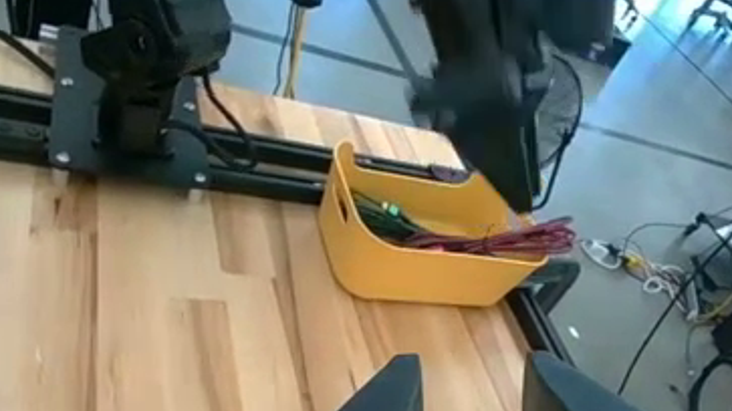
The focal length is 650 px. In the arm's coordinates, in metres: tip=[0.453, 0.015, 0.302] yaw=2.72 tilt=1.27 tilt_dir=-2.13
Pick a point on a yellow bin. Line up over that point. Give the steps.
Yellow bin: at (382, 270)
Going straight down, the gripper lands: below the image
Gap right in the image ≈ 0.077 m
Gap up in the image ≈ 0.347 m
Image right, in the arm's axes = (cos(yaw), sin(yaw)) = (cos(2.72), sin(2.72)) = (-0.912, 0.409)
Image up, in the arm's axes = (-sin(yaw), cos(yaw)) = (-0.409, -0.912)
Move = gap right · image right + gap up · image up = 0.077 · (-0.912, 0.409) + 0.347 · (-0.409, -0.912) = (-0.212, -0.285) m
Goal = tip + move = (0.453, 0.015) + (-0.212, -0.285) = (0.241, -0.270) m
Length of the move = √((-0.212)² + (-0.285)²) = 0.355 m
Lined up before the move (within 0.02 m)? 0.355 ≥ 0.02, so no
